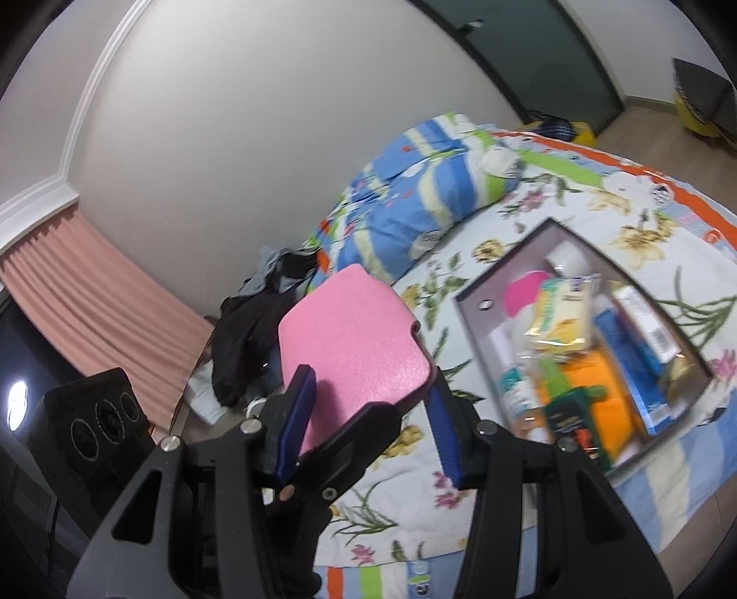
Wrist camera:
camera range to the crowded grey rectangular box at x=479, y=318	44 cm
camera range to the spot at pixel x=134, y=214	124 cm
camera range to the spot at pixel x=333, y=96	104 cm
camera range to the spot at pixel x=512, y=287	39 cm
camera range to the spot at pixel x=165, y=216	128 cm
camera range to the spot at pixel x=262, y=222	137 cm
